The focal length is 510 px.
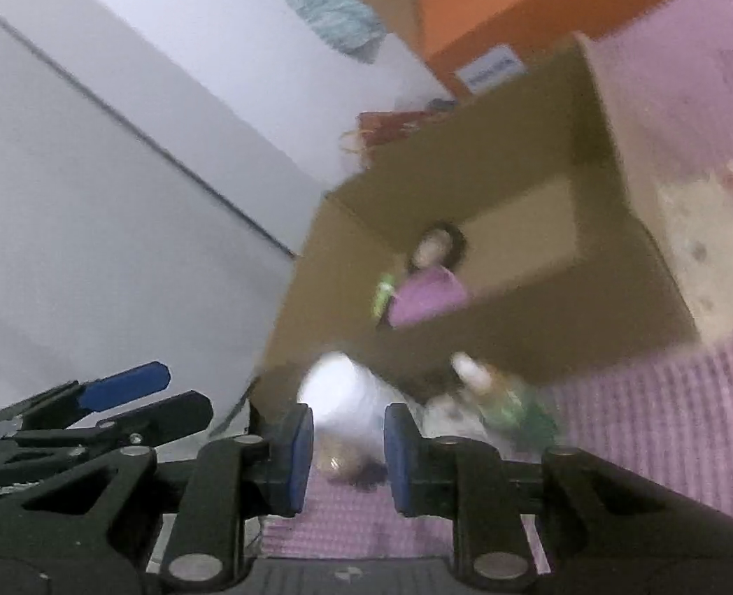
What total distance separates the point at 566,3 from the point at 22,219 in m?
1.20

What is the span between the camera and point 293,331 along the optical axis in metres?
0.44

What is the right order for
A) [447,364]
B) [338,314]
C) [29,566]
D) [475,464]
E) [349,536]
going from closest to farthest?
1. [29,566]
2. [475,464]
3. [447,364]
4. [349,536]
5. [338,314]

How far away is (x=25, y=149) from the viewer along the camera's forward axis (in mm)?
1057

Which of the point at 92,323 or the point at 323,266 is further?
the point at 92,323

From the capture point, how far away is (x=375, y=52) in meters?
1.52

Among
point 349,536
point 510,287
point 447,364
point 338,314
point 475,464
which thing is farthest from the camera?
point 338,314

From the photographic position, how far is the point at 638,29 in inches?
18.11

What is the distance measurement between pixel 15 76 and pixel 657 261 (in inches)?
56.14

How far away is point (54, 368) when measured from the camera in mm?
1049

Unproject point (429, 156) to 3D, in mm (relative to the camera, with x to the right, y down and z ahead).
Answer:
(58, -127, 459)

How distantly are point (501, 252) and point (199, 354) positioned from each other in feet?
3.52

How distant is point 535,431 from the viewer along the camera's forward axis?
0.29 metres

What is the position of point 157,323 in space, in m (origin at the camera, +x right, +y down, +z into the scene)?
(-0.533, 0.067, 1.266)

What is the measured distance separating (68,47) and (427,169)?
1092 mm

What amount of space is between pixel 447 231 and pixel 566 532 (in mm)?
442

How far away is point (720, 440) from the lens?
0.22 m

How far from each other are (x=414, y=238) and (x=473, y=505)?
18.91 inches

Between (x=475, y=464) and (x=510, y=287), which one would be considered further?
(x=510, y=287)

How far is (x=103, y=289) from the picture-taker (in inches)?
46.21

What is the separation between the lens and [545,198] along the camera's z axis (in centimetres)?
44.0

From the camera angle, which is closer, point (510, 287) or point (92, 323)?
point (510, 287)

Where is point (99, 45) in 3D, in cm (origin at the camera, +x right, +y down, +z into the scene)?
(-63.0, -59.9, 102.1)
